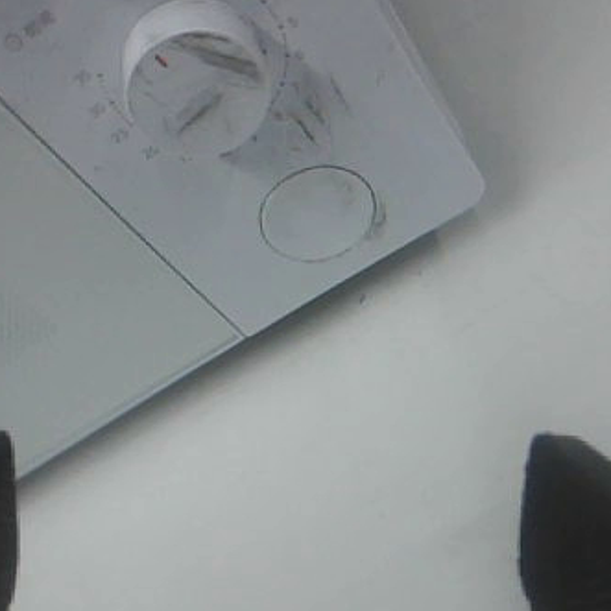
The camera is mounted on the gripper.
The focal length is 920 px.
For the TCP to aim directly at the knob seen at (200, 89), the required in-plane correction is 0.6 inches to the left and 1.2 inches up.
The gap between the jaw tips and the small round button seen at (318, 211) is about 6.5 inches.
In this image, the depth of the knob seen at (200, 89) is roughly 8.9 inches.
